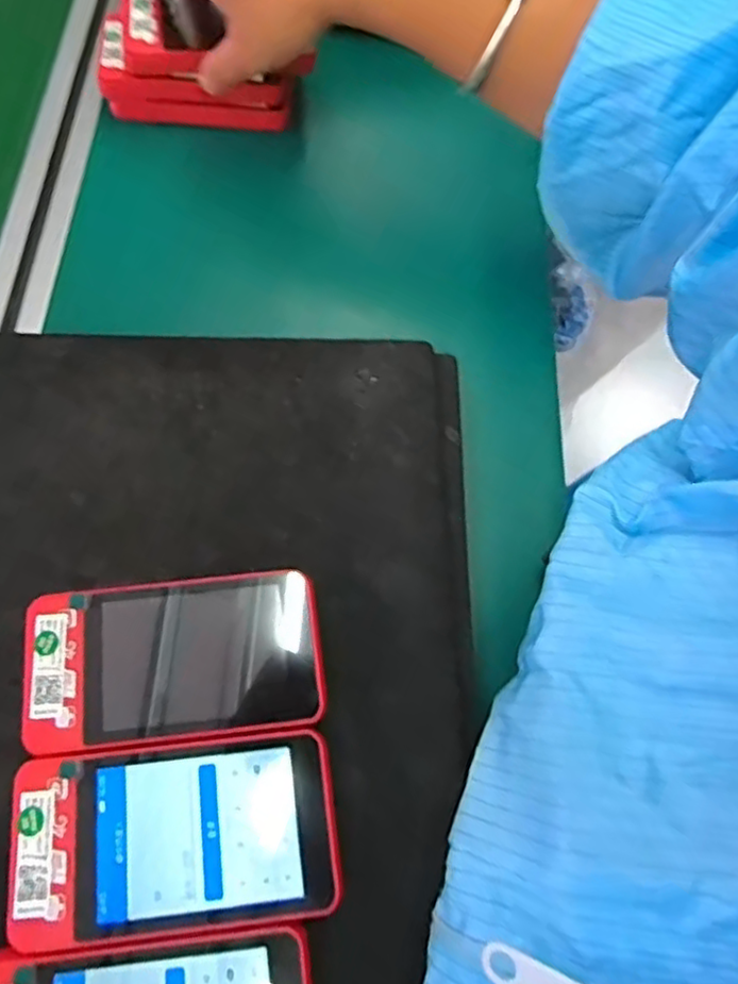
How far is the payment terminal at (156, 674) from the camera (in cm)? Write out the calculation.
Endpoints: (22, 681), (320, 648)
True size ~ 12.5 cm
Apparent size = sqrt((320 - 22)**2 + (681 - 648)**2) = 300 px
Focal length ~ 690 px
Depth = focal length * true size / apparent size = 690 * 12.5 / 300 = 28.8 cm
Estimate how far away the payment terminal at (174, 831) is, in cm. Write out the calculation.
Endpoints: (9, 863), (336, 827)
True size ~ 12.4 cm
Apparent size = sqrt((336 - 9)**2 + (863 - 827)**2) = 329 px
Depth = focal length * true size / apparent size = 690 * 12.4 / 329 = 26.0 cm
